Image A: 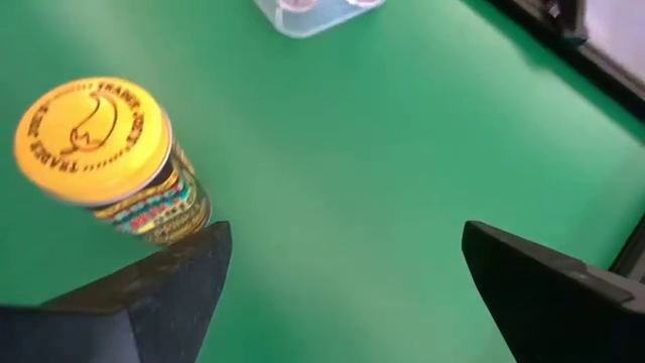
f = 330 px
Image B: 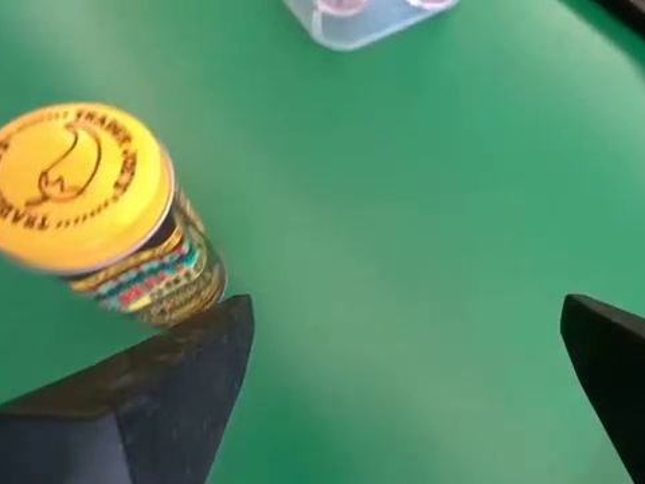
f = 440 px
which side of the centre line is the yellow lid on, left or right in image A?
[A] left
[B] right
[A]
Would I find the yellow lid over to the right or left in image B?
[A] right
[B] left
[B]
